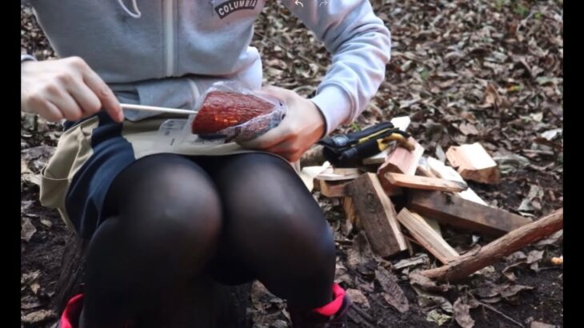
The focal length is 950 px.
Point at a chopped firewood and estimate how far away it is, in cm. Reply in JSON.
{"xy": [498, 248], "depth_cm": 227.6}
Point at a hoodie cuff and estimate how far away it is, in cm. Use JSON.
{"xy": [333, 107], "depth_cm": 184.3}
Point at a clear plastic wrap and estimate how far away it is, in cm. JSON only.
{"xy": [234, 114], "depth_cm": 172.9}
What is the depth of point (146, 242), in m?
1.59
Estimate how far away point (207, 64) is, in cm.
183.6
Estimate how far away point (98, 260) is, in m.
1.64
